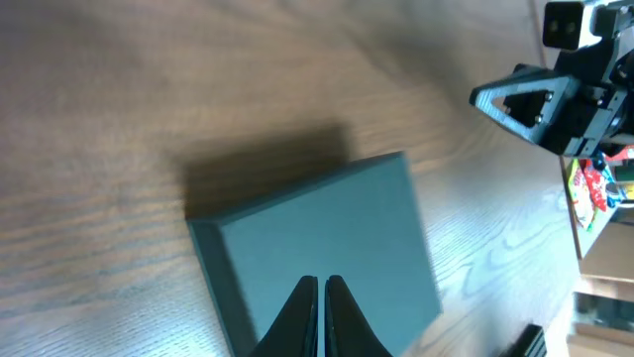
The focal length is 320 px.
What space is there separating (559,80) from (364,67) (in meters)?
0.223

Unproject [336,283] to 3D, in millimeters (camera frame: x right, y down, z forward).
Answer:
(4, 28, 86)

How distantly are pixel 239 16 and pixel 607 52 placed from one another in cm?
33.9

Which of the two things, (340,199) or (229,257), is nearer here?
(229,257)

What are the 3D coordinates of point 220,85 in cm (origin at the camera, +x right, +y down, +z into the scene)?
(-9.5, -8.9, 30.7)

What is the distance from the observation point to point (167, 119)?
0.276m

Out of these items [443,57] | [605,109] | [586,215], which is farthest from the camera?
[586,215]

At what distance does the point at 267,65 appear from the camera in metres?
0.342

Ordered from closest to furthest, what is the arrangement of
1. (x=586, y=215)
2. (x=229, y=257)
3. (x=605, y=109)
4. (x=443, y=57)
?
(x=229, y=257) < (x=605, y=109) < (x=443, y=57) < (x=586, y=215)

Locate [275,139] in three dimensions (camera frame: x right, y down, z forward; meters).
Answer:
(-0.046, -0.042, 0.339)

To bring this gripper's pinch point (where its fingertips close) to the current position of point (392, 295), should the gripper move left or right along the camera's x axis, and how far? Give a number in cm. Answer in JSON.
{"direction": "right", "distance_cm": 7.0}

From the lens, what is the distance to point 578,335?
264.6 cm

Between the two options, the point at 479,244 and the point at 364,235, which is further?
the point at 479,244

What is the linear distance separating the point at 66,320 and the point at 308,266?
0.174m

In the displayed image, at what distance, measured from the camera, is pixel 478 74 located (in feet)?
2.058

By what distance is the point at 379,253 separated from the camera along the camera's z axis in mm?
299

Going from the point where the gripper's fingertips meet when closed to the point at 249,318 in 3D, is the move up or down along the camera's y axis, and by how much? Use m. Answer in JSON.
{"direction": "down", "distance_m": 0.065}

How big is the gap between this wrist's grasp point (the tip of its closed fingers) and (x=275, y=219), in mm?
149

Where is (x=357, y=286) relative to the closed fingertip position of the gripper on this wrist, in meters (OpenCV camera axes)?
(0.033, 0.059, 0.183)

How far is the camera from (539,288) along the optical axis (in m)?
0.708

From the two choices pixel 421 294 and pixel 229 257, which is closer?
pixel 229 257

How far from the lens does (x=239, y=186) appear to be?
0.310m

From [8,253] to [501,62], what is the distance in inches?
32.64

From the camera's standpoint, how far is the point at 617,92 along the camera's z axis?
0.263m

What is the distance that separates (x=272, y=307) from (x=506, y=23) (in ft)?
2.687

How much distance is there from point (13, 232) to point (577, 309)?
3.753m

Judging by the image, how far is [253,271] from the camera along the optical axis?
226 millimetres
